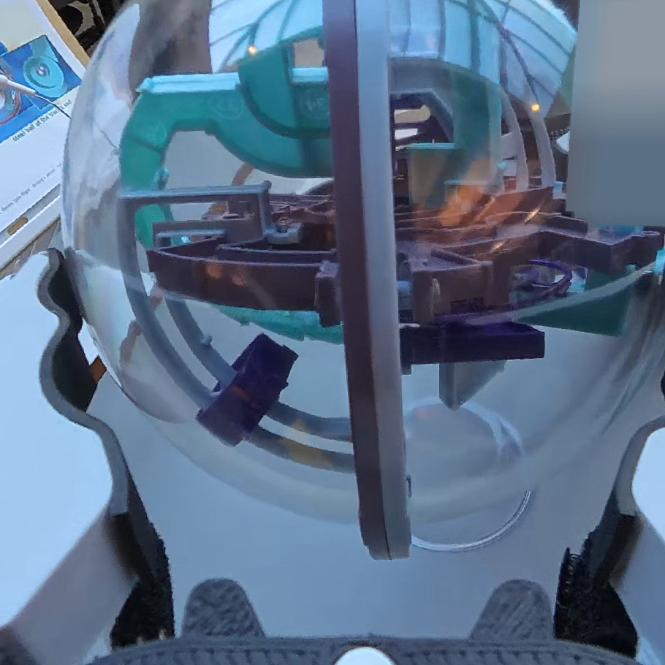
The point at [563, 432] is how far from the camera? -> Roughly 4.4 inches.
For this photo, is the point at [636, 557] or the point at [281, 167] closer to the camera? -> The point at [636, 557] is closer.
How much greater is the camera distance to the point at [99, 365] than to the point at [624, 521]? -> My estimate is 17.6 inches.
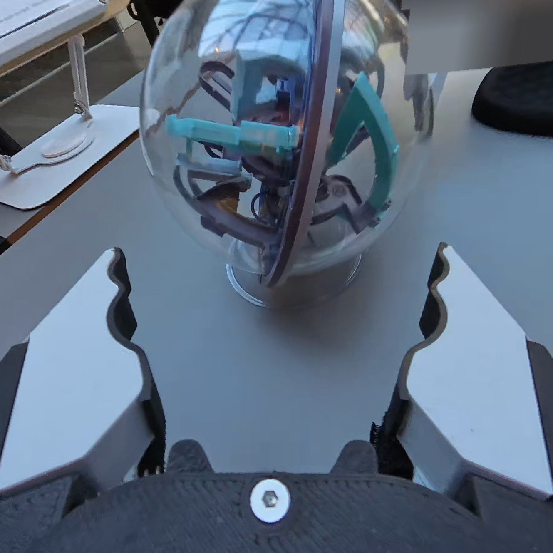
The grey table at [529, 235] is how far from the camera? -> Roughly 9.1 inches.
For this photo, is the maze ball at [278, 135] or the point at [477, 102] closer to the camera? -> The maze ball at [278, 135] is closer.
